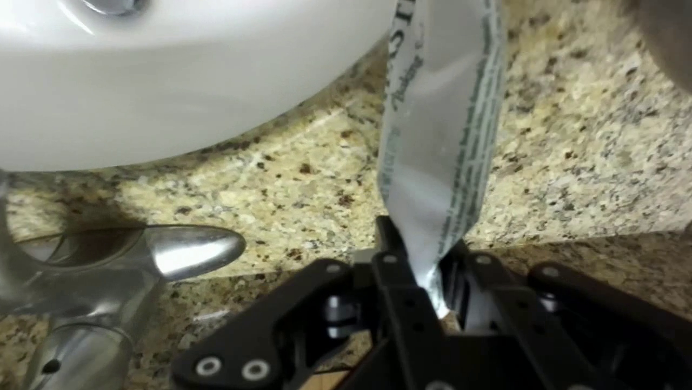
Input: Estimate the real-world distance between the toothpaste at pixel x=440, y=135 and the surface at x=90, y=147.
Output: 7.6in or so.
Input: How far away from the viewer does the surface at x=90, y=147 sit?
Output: The depth is 8.5in.
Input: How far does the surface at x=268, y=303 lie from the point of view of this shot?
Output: It's about 4.0in away.
